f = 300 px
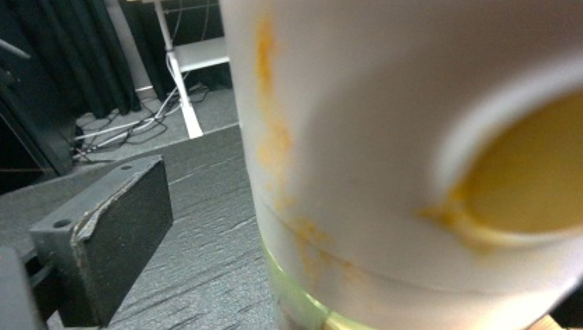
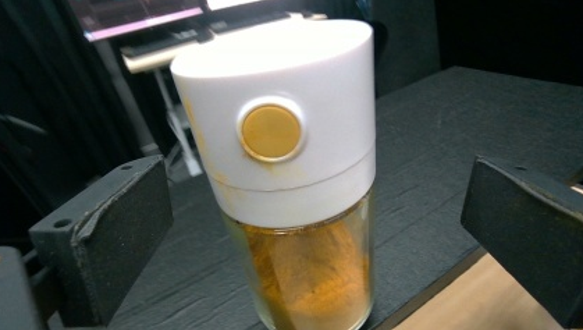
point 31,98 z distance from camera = 1.87 m
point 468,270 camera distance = 0.36 m
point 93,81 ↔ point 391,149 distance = 2.13 m
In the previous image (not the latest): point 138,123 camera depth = 2.07 m
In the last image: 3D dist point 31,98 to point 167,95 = 0.81 m
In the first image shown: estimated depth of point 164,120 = 2.08 m
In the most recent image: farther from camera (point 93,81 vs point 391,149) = Point 93,81
